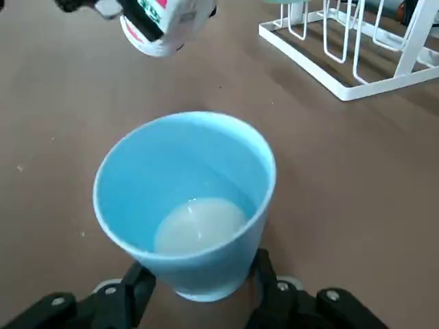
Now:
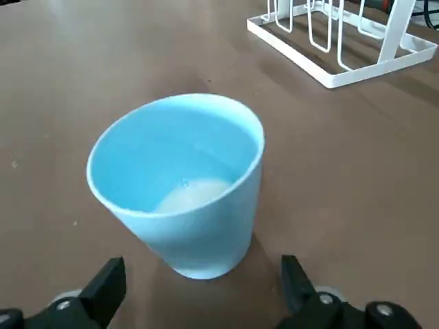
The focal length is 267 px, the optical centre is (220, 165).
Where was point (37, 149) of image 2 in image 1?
[43, 150]
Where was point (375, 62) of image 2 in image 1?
[392, 76]
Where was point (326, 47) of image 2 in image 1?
[341, 58]
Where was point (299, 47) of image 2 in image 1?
[312, 55]
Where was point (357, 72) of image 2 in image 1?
[372, 86]
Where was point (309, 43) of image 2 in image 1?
[322, 52]
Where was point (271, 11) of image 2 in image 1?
[284, 16]
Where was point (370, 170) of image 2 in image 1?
[385, 190]
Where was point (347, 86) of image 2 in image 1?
[362, 98]
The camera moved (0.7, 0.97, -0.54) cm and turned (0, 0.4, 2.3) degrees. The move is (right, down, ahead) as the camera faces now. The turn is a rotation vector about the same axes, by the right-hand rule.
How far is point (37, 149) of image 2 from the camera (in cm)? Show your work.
Match in image 1: (43, 150)
Lens distortion: small
With the camera's turn undone = (43, 150) rotated by (0, -0.4, -2.3) degrees = (40, 157)
Shift in y = 157 - 149 = 8 px, too small to triangulate
Depth: about 27.4 cm
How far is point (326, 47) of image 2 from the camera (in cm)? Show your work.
Match in image 1: (341, 58)
Lens distortion: small
With the camera's turn undone = (341, 58) rotated by (0, -0.4, -2.3) degrees = (334, 54)
Shift in x = 334 - 326 = 8 px, too small to triangulate
Depth: about 34.8 cm
